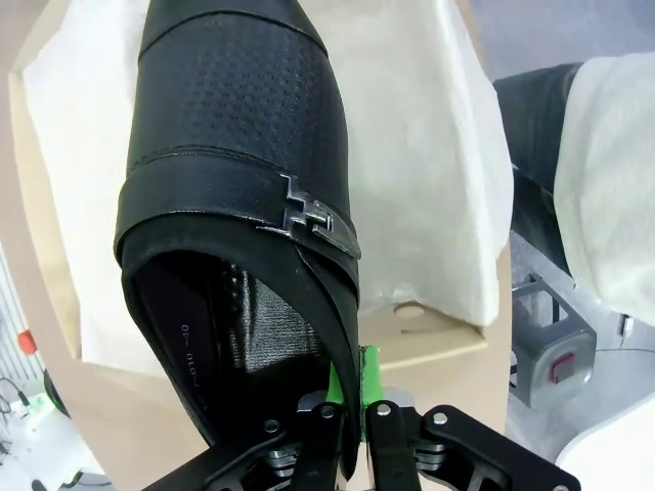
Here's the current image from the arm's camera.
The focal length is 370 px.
Operator: Ranking the tissue-lined box at (450, 343) and point (220, 92) by distance from the camera, which comes out farther?
Robot: The tissue-lined box at (450, 343)
Operator: Ranking point (252, 312) and point (141, 269) by distance from the camera, which comes out farther?
Robot: Point (252, 312)
Operator: Ranking point (316, 135) and point (469, 188) by distance from the camera, which comes out farther?
Robot: Point (469, 188)
Operator: Ranking point (174, 296) and point (88, 135) by distance from the camera, which comes out farther?
Robot: Point (88, 135)
Operator: Estimate how far point (316, 135) lies from the tissue-lined box at (450, 343) in the physical scene. Give it in centimetres.
Robot: 19.1 centimetres
